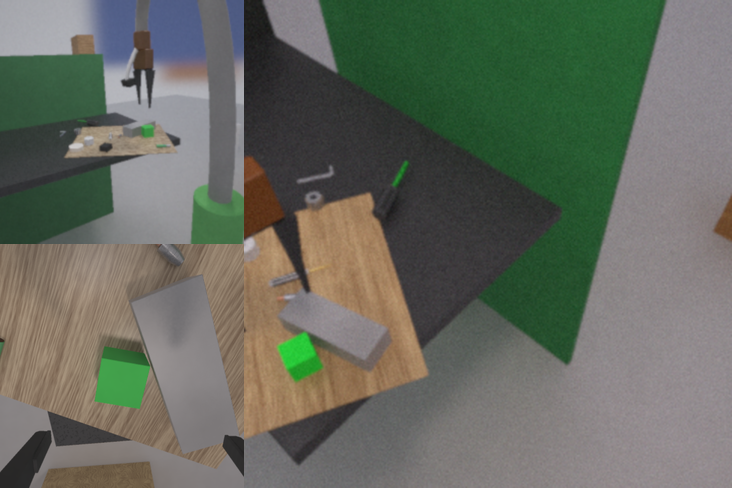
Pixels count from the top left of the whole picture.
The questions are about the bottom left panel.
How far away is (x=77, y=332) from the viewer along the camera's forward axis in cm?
18.9

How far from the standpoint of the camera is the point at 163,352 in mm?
159

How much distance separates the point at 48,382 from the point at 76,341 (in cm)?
5.1

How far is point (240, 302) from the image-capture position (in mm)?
184

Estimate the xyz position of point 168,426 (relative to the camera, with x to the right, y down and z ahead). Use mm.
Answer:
(47, 62, 222)

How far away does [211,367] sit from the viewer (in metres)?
0.163

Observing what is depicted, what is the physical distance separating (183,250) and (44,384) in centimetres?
16.7

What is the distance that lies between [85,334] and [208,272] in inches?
4.49

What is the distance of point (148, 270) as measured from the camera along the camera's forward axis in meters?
0.173

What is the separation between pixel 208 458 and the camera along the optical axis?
237 millimetres

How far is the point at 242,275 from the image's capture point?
0.177 metres

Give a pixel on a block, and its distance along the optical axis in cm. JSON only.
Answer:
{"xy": [122, 377], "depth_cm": 16.4}

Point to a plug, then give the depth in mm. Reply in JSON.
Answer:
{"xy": [171, 253], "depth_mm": 160}

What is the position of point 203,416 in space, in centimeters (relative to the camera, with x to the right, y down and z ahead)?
(6.6, 4.1, 17.7)

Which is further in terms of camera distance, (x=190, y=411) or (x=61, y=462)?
(x=61, y=462)

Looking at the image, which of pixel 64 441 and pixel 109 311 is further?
pixel 64 441

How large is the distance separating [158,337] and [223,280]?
7.8 cm

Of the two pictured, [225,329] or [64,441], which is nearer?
[225,329]

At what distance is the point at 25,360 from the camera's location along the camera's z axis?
0.643ft
